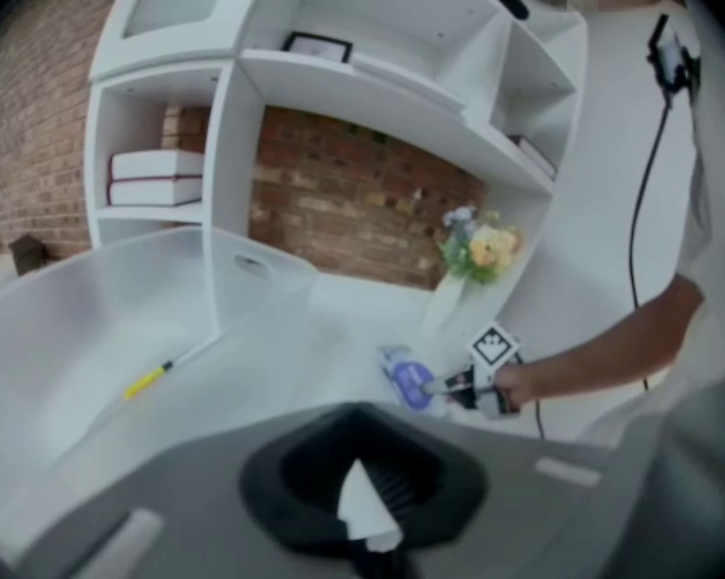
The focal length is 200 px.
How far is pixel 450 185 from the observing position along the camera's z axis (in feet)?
2.062

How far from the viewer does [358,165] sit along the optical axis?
550 mm

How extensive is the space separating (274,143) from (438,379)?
0.702 m

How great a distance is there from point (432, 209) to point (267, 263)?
0.591 meters

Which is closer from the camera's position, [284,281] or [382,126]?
[284,281]

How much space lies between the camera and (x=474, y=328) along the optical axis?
593mm

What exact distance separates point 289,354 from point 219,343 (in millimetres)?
135

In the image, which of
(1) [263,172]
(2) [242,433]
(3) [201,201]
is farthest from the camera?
(1) [263,172]

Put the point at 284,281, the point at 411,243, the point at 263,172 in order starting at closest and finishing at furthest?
the point at 284,281 < the point at 263,172 < the point at 411,243

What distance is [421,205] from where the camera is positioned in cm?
64.6

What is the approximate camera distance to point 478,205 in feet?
2.129

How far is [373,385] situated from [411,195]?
0.570 m

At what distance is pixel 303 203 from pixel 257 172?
0.161m

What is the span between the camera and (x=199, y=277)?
31.1 cm

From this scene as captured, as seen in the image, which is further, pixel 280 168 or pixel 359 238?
pixel 359 238

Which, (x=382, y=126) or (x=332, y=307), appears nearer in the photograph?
(x=382, y=126)

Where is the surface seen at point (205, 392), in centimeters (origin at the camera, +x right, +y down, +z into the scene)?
(-11.4, 7.4, 11.5)

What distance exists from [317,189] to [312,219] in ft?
0.297

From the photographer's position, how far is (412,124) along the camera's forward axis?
0.362 m

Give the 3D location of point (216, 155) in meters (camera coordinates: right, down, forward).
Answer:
(-0.217, -0.207, 0.238)

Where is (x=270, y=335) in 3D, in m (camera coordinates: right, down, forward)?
(-0.088, 0.044, 0.181)

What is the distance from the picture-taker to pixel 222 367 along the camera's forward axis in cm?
12.6

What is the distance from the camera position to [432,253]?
744 millimetres
